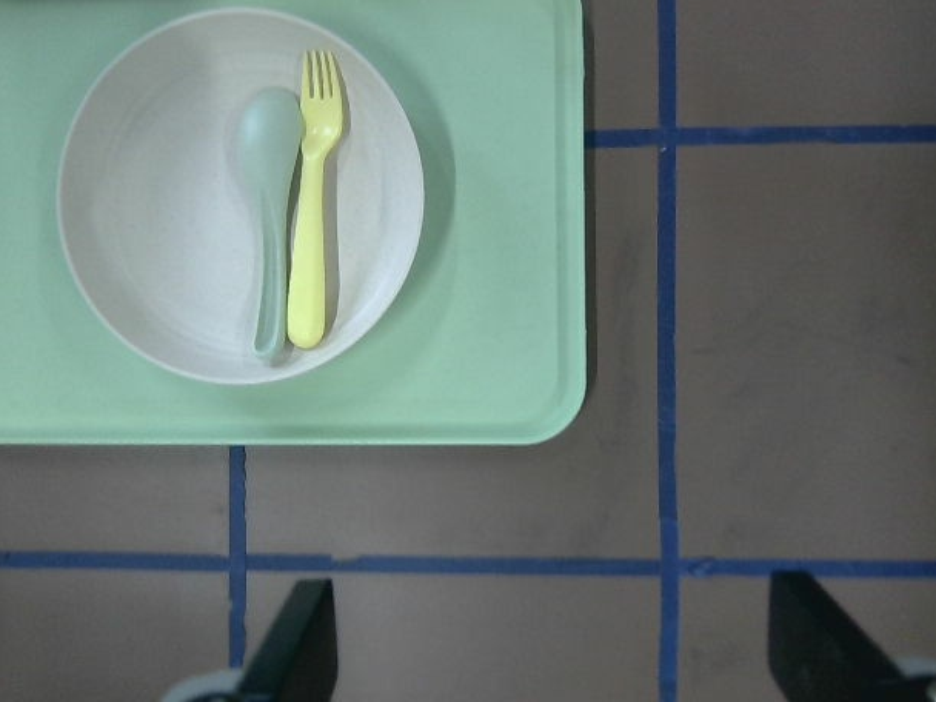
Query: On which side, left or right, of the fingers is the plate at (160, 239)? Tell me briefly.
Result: The plate at (160, 239) is positioned to the gripper's left.
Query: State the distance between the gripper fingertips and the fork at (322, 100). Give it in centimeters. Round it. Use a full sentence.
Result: The gap between the jaw tips and the fork at (322, 100) is about 32cm.
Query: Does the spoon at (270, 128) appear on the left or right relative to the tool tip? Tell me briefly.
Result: Measured against the claw, the spoon at (270, 128) lies left.
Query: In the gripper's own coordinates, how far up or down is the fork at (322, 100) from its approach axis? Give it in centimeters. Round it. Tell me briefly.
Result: The gripper should go 16cm up.
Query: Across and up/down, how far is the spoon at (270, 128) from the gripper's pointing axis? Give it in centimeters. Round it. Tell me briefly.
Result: Move 14cm left and 15cm up.
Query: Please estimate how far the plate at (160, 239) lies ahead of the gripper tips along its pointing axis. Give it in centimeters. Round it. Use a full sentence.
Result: Looking down the gripper's axis, the fingertips are behind the plate at (160, 239) by 26cm.
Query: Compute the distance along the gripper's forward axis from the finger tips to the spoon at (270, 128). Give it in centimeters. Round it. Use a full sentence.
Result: To be level with the spoon at (270, 128), the gripper must still advance 26cm.
